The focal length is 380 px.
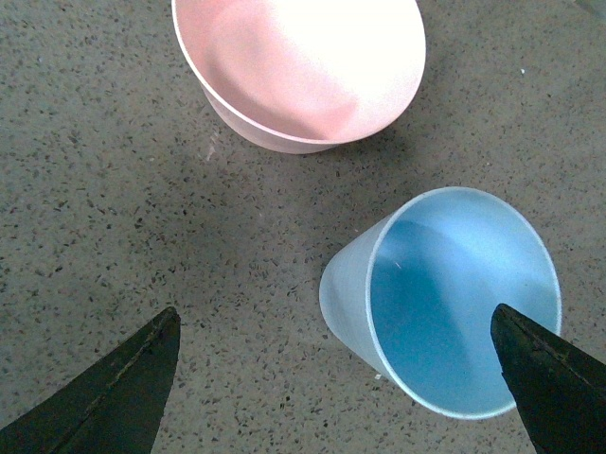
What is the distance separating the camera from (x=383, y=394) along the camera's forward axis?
0.639ft

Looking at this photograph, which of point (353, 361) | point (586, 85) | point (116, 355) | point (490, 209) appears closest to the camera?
point (116, 355)

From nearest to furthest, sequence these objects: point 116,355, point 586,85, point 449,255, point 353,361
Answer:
point 116,355, point 449,255, point 353,361, point 586,85

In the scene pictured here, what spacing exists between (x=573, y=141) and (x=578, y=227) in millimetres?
63

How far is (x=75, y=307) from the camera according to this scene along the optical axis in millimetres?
164

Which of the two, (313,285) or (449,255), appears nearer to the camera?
(449,255)

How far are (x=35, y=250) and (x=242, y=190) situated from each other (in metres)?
0.096

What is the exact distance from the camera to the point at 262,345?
0.183m

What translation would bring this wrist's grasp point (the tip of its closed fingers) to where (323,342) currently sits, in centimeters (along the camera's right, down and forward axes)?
(0.2, 3.4, 9.1)

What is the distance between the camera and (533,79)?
0.266 m

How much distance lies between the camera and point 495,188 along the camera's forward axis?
23.9cm

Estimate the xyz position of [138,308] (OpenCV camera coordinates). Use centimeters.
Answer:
(-7.5, 3.5, 17.1)

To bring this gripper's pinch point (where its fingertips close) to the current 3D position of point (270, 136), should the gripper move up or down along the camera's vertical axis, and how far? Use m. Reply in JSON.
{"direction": "up", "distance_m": 0.063}

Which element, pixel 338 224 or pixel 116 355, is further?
pixel 338 224

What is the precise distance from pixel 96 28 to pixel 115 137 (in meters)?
0.059

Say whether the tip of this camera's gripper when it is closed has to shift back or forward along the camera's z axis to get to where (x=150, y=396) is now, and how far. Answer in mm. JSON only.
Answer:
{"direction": "back", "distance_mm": 18}

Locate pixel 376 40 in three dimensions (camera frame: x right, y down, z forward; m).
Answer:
(0.040, -0.104, 0.204)

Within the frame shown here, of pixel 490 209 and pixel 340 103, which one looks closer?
pixel 490 209

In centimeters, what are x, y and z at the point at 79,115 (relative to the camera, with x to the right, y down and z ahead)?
(-10.7, -5.5, 17.9)

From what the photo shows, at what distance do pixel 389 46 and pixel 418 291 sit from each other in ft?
0.424

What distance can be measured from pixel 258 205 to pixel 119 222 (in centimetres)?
6.6

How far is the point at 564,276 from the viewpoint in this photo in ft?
0.794

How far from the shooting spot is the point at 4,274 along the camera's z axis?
159mm

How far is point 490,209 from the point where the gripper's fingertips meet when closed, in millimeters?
78

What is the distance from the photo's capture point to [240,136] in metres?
0.198

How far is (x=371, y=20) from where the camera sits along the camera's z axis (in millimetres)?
204
